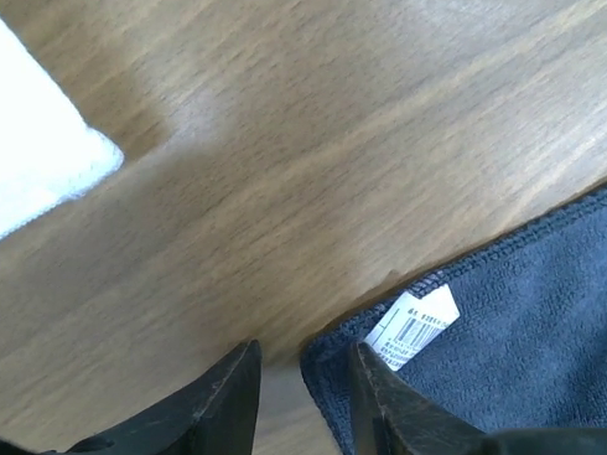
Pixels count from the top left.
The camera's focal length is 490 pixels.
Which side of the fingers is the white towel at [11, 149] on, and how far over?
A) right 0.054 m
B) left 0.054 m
B)
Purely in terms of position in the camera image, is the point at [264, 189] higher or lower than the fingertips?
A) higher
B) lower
A)
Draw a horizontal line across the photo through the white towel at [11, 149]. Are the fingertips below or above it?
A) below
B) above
A)
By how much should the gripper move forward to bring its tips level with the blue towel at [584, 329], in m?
0.008 m
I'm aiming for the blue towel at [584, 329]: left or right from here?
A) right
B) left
A)
